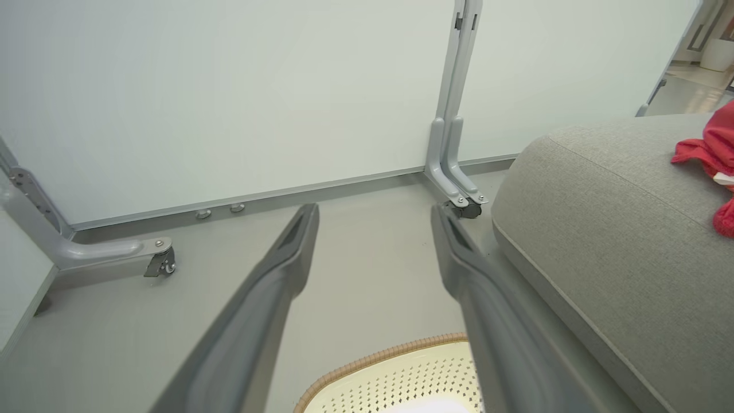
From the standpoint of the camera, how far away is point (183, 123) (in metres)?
0.584

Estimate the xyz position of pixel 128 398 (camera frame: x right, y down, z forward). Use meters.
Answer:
(-0.390, 0.327, 0.426)

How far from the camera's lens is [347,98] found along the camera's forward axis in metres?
0.687

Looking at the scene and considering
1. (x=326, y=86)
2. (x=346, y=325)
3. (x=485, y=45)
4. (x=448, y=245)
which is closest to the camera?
(x=448, y=245)

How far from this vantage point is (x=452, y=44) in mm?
708

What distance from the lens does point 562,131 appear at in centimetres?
52.9

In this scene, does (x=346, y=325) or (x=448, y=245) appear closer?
(x=448, y=245)

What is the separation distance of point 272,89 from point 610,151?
0.648m

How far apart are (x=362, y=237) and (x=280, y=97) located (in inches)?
15.50

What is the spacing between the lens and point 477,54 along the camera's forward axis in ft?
2.435

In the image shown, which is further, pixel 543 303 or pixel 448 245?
pixel 543 303

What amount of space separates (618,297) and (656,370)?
0.332 feet

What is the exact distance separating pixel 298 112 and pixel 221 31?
0.213 metres

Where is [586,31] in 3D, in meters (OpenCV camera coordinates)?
(0.657, -0.500, 0.817)

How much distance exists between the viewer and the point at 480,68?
770 mm

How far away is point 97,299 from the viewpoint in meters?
0.557

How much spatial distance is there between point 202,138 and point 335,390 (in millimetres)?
566

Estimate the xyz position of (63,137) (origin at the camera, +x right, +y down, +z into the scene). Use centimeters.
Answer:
(-59.7, -11.6, 51.5)

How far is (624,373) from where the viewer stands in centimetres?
40.7

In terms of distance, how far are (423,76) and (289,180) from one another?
44.7 cm

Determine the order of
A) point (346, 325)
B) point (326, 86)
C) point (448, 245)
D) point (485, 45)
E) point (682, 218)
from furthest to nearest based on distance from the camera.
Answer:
point (485, 45) > point (326, 86) > point (346, 325) > point (682, 218) > point (448, 245)

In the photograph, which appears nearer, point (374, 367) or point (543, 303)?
point (374, 367)

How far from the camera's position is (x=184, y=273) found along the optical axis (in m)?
0.622
